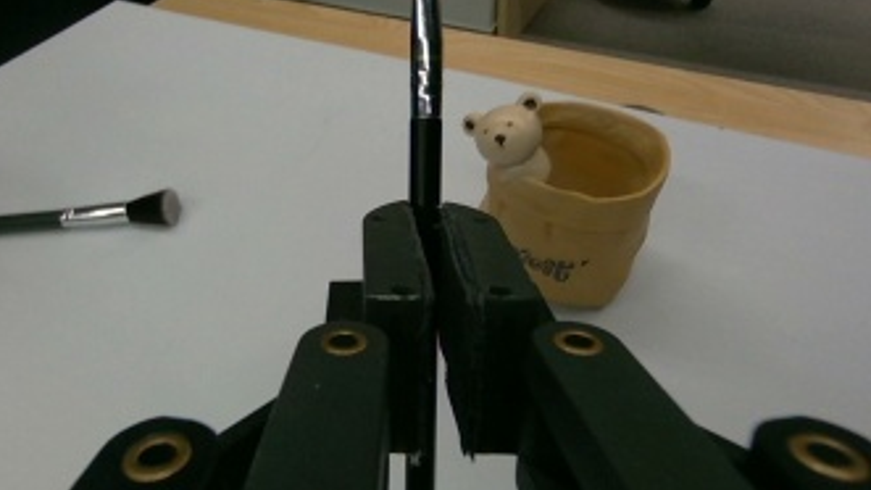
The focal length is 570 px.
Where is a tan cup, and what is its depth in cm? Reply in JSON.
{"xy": [572, 219], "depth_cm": 24.1}
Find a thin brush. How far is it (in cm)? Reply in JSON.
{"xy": [156, 209], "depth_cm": 35.2}
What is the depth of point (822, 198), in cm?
31.6
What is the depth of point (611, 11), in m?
1.734
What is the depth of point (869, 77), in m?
1.371
